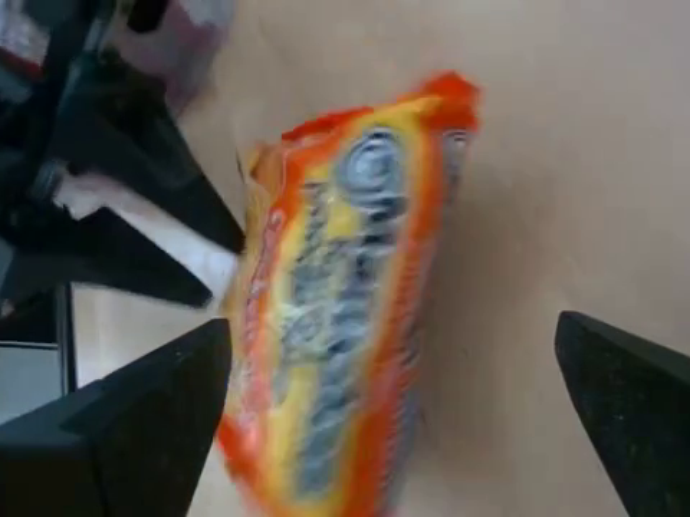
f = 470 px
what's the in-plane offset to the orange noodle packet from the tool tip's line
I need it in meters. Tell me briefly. 0.01m to the left and 0.03m up, roughly.
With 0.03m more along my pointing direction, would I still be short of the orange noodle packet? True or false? False.
